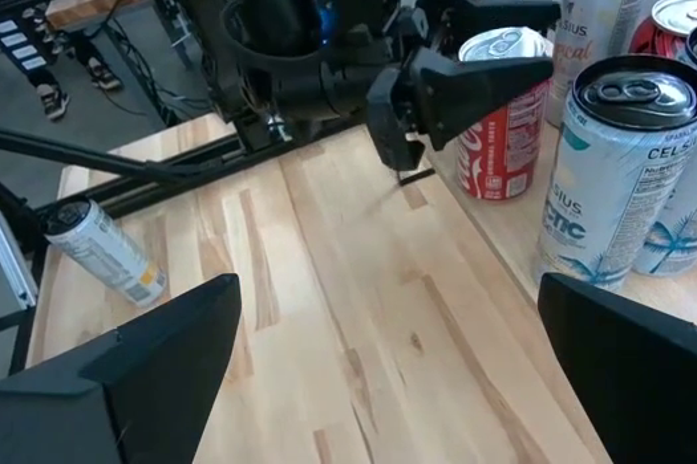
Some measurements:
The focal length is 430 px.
Say which of the black-topped can at (x=640, y=97) and the red Coca-Cola can at (x=498, y=146) is closer to the gripper's fingertips.
=> The black-topped can
Sideways, where's the slim white can at (x=82, y=231) compared to the fingertips? Measure in centimetres. No need to be exact. Say it as you would aloud.
=> Left: twenty-nine centimetres
How far should I advance the hand so its fingertips are level with the slim white can at (x=82, y=231)? Measure in centimetres. No need to be exact. Say it as you would aloud.
=> Thirty-one centimetres
